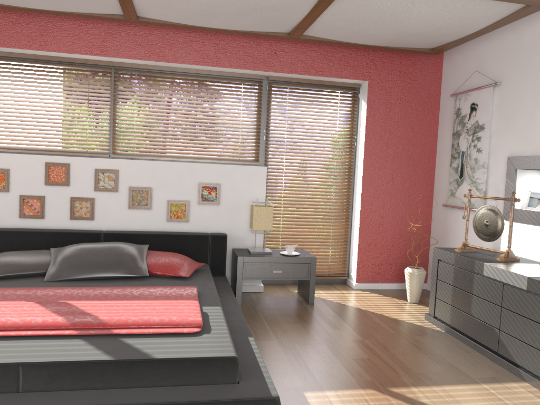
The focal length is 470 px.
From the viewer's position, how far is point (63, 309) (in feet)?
8.26

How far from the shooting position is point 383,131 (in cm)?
472

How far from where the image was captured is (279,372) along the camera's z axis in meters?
2.71

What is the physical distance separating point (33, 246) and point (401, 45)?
144 inches

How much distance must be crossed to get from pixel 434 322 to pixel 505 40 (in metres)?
2.39

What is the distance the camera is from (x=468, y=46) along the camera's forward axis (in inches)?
173

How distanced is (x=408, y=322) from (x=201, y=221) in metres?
2.00

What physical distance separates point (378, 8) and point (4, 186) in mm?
3347

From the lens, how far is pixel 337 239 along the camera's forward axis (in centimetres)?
490

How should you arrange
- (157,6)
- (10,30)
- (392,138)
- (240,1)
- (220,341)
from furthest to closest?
(392,138) → (10,30) → (157,6) → (240,1) → (220,341)

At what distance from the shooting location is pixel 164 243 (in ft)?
13.5

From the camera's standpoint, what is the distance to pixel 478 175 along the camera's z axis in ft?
13.6

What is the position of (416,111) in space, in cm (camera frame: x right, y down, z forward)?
(150, -93, 477)

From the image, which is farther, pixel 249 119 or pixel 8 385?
pixel 249 119

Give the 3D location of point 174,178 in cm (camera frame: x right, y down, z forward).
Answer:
(-87, -22, 426)

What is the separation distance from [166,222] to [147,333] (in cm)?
204

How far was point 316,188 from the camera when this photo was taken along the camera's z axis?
4.80 metres

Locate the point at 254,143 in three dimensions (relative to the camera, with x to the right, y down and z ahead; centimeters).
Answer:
(-15, -59, 465)

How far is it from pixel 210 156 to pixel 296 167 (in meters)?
0.89

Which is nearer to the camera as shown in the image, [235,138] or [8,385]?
[8,385]

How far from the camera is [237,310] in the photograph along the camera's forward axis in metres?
3.22

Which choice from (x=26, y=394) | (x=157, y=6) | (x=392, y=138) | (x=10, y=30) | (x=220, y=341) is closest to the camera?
(x=26, y=394)

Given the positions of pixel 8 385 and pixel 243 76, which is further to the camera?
pixel 243 76
